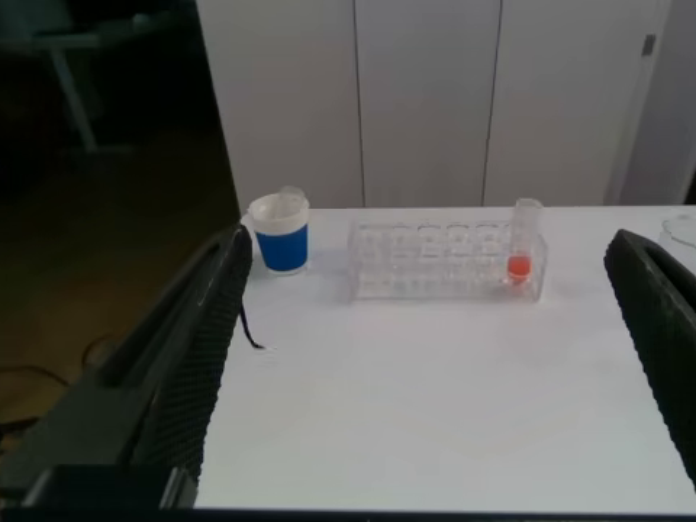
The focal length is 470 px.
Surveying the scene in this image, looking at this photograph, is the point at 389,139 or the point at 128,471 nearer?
the point at 128,471

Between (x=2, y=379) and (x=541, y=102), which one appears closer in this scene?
(x=541, y=102)

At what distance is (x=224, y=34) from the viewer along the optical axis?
1.214 metres

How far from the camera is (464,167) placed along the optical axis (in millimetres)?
1484

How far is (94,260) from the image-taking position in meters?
2.237

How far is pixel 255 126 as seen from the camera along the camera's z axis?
1.364m

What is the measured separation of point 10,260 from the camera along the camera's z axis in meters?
2.296

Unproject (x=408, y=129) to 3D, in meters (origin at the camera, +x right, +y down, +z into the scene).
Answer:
(0.185, -0.397, 1.407)

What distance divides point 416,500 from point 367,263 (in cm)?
27.6

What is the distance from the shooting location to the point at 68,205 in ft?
8.997

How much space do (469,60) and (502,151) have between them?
0.928 ft

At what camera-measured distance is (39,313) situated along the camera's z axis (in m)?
1.932

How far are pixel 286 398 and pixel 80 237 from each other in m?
2.344

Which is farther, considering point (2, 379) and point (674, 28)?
point (2, 379)

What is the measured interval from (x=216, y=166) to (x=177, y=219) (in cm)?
66.7

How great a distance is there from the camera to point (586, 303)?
551mm

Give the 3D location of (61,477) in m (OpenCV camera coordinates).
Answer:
(-0.037, 0.028, 0.064)

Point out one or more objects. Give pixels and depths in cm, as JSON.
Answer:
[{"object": "red tube", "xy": [522, 250], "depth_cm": 54.8}]
